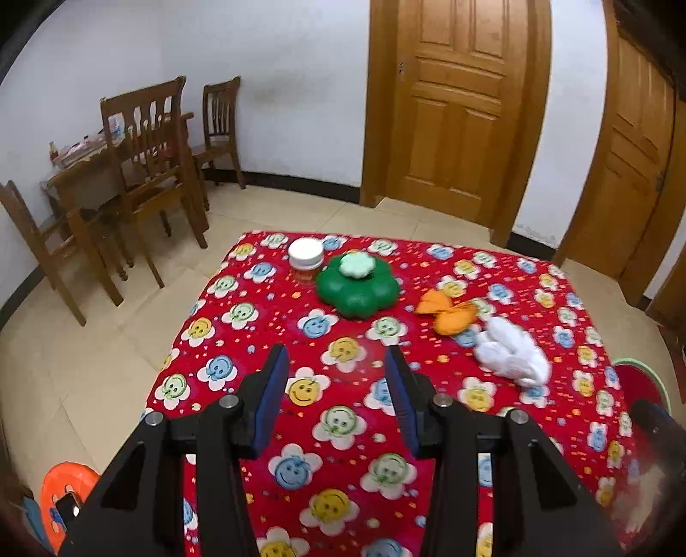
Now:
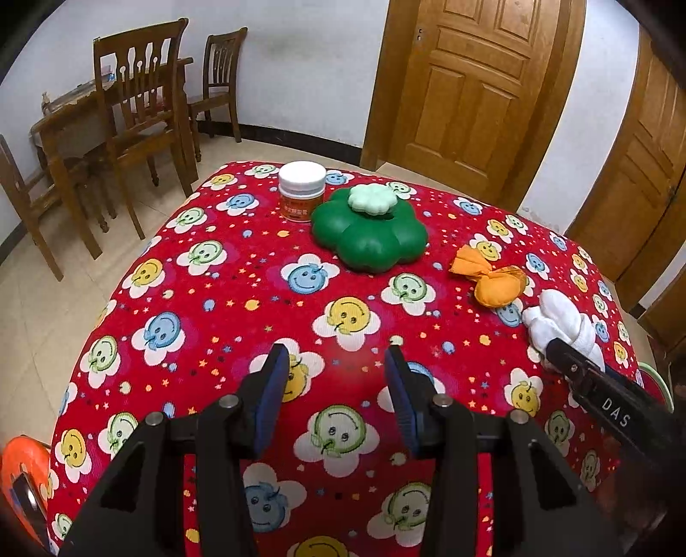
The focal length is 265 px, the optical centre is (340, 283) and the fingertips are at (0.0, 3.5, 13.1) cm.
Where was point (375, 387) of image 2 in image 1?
[363, 393]
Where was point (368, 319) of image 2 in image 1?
[358, 351]
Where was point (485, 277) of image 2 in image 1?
[444, 313]
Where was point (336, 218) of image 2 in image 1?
[332, 282]
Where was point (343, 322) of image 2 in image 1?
[341, 354]
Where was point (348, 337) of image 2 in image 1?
[344, 364]
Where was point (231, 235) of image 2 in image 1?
[259, 298]
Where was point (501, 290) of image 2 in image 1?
[453, 322]
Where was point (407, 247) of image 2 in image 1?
[382, 299]
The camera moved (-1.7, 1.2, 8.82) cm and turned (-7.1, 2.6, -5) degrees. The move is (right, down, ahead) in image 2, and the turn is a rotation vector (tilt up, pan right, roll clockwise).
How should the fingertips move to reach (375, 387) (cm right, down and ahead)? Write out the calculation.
Same point in image 1: (363, 393)
Lens distortion: small
Corrected for the turn = (363, 393) rotated by (7.1, -2.6, 5) degrees = (342, 357)
Shift in x = 342 - 375 = -33 px
Pixels from centre = 342 - 340 = 2 px
Depth = (focal length × move right - pixels from centre × move ahead) / shift = (265 × (-1.7) - 2 × 8.82) / (-33) = (-450.5 - 17.64) / (-33) = -468.14 / (-33) = 14.2 cm
Right of the camera ≈ 2.0 cm
Down from the camera ≈ 5.9 cm
From the fingertips = (right, down, depth) - fingertips = (2.0, 5.9, 14.2) - (0.0, 3.5, 13.1) = (2.0, 2.4, 1.1) cm
Between the fingers? no
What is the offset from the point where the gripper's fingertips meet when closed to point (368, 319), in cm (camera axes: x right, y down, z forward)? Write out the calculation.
Same point in image 1: (358, 351)
Lens distortion: small
Corrected for the turn = (358, 351) rotated by (7.1, -2.6, 5) degrees = (341, 318)
Shift in x = 341 - 368 = -27 px
Pixels from centre = 341 - 340 = 1 px
Depth = (focal length × move right - pixels from centre × move ahead) / shift = (265 × (-1.7) - 1 × 8.82) / (-27) = (-450.5 - 8.82) / (-27) = -459.32 / (-27) = 17.0 cm
Right of the camera = (x - centre x) × depth / focal length = (368 - 340) × 17.0 / 265 = 1.8 cm
Down from the camera = (y - centre y) × depth / focal length = (319 - 283) × 17.0 / 265 = 2.3 cm
From the fingertips = (right, down, depth) - fingertips = (1.8, 2.3, 17.0) - (0.0, 3.5, 13.1) = (1.8, -1.2, 3.9) cm
Between the fingers? no
